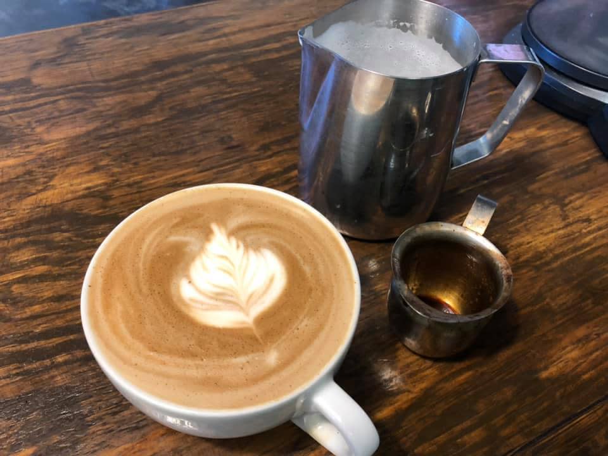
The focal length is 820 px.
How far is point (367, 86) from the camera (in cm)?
36.7
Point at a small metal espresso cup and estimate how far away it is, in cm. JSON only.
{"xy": [447, 284], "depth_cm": 39.9}
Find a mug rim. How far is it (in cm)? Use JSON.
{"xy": [201, 410], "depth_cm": 31.1}
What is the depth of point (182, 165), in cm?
46.6
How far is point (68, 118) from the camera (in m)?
0.490
